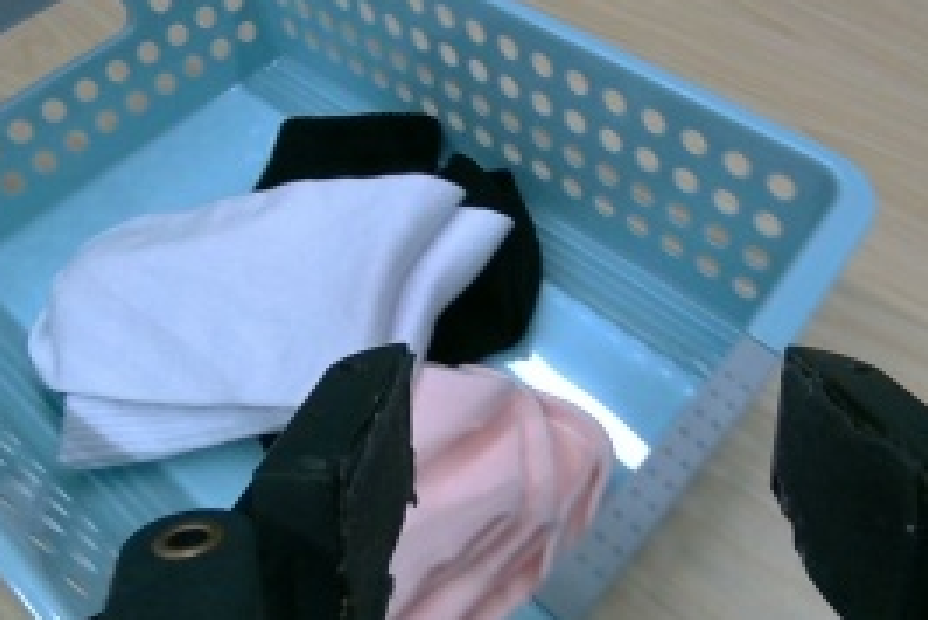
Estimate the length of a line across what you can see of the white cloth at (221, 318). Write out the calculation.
Real size: about 16.0 cm
Endpoints: (35, 364), (491, 254)
Apparent size = sqrt((491 - 35)^2 + (364 - 254)^2) = 469 px
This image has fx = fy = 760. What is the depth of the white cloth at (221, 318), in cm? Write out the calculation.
Distance from the camera = focal length * real size / apparent size = 760 * 16.0 / 469 = 25.9 cm
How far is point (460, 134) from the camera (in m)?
0.312
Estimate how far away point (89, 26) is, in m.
0.397
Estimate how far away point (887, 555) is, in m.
0.073
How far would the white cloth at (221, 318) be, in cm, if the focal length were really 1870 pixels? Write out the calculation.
Distance from the camera = focal length * real size / apparent size = 1870 * 16.0 / 469 = 63.8 cm
